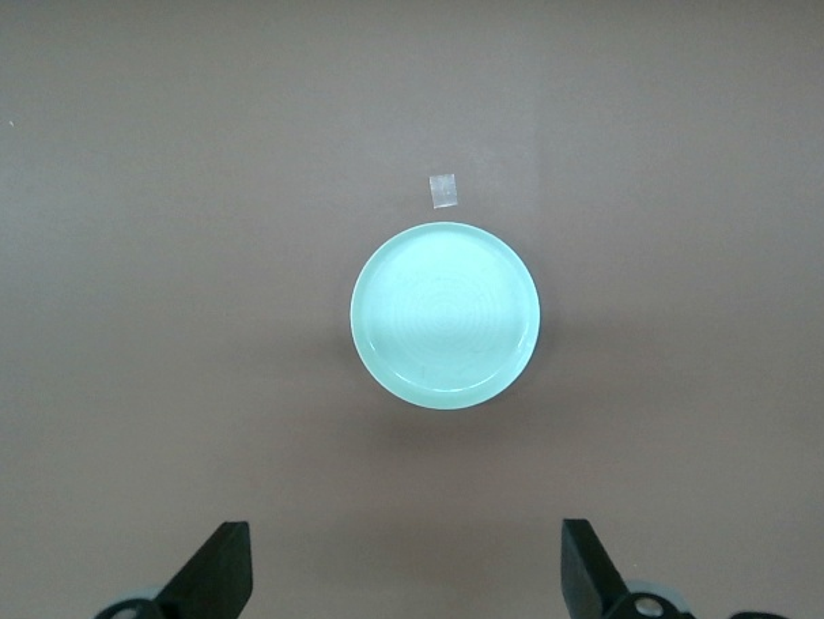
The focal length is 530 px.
delta to the small round pale mint-green plate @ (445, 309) (gripper frame): 1 inch to the right, 2 inches up, 15 inches forward
